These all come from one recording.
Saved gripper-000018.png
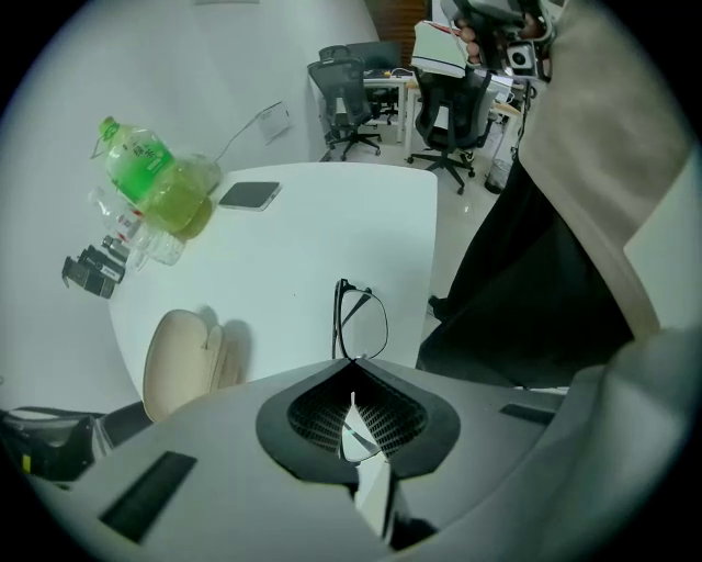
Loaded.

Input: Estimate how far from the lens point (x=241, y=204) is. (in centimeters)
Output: 27.6
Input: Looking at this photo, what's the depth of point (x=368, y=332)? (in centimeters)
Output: 16.7
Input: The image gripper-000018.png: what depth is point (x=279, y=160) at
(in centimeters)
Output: 104.4
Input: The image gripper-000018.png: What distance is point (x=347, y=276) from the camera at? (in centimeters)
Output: 19.5
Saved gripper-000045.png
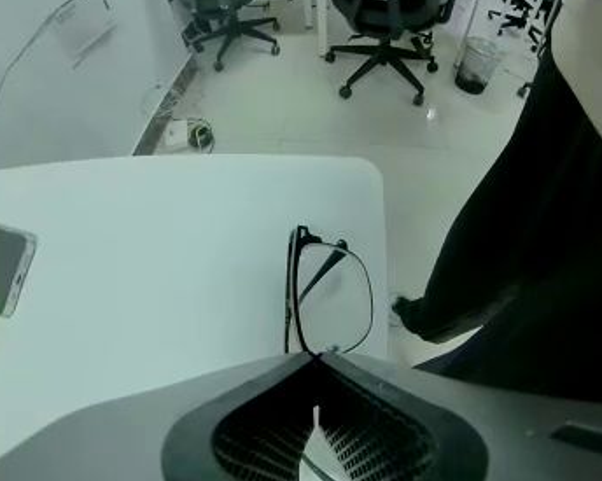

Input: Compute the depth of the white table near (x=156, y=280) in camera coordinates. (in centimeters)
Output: 15.8
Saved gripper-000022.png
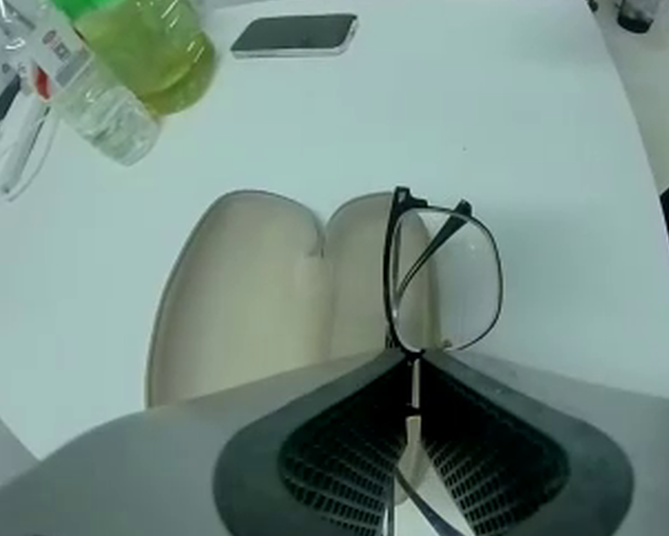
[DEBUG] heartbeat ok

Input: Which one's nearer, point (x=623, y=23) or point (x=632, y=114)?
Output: point (x=632, y=114)
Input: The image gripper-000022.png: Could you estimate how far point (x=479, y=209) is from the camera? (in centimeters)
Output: 21.0
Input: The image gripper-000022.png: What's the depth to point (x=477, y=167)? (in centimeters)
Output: 22.1
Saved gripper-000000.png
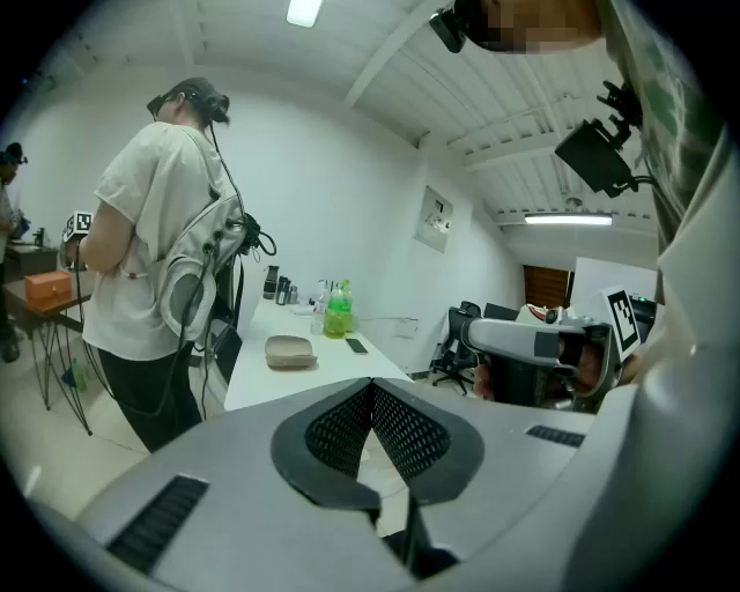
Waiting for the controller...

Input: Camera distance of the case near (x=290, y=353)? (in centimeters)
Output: 57.1
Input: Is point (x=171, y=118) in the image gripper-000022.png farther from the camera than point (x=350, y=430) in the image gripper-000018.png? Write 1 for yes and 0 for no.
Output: 1
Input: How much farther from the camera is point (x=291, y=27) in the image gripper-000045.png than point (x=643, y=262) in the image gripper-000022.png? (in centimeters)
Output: 150.5
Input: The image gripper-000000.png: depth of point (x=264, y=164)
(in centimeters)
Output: 106.1
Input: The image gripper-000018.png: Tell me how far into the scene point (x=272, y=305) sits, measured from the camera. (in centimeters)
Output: 19.2
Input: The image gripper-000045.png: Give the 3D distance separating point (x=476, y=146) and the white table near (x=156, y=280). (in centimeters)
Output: 147.3
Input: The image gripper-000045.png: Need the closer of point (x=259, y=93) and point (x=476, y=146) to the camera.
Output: point (x=476, y=146)
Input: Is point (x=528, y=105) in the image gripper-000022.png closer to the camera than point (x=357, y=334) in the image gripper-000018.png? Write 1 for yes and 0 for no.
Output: 0
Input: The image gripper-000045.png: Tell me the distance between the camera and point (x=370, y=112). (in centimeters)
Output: 125.4
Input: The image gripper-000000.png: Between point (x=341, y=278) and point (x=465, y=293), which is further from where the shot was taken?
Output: point (x=465, y=293)
